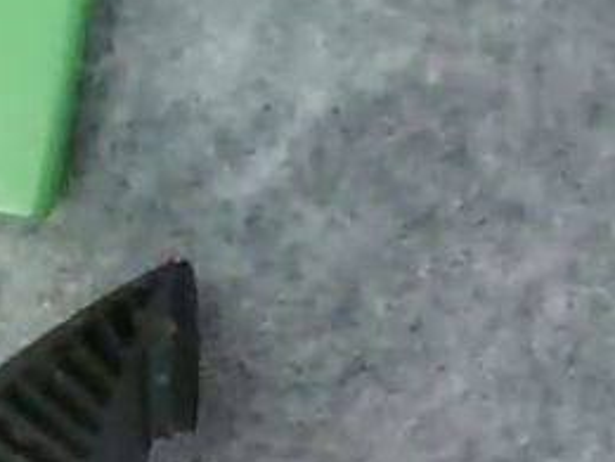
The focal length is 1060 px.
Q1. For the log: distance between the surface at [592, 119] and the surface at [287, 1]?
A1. ~4.0cm

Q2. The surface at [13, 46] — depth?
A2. ~10.8cm

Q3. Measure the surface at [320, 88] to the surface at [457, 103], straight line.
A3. ~1.7cm

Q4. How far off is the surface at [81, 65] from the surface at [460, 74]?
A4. ~4.4cm

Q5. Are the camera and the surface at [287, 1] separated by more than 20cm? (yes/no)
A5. no

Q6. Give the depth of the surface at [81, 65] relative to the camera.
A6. ~11.8cm

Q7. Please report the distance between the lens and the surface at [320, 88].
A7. ~12.3cm

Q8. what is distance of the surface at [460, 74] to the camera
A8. ~12.6cm

